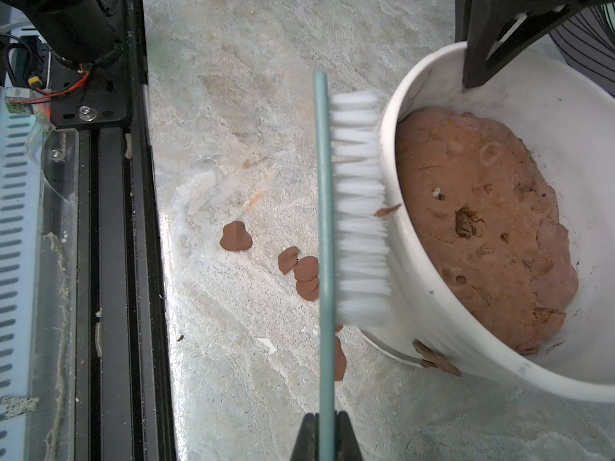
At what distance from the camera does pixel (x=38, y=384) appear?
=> 21.9 cm
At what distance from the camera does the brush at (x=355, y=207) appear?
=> 9.0 cm
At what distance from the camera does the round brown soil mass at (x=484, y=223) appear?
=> 14.8 cm
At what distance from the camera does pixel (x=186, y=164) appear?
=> 27.0 cm
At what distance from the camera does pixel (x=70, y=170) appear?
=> 25.5 cm
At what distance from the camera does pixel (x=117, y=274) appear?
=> 24.2 cm
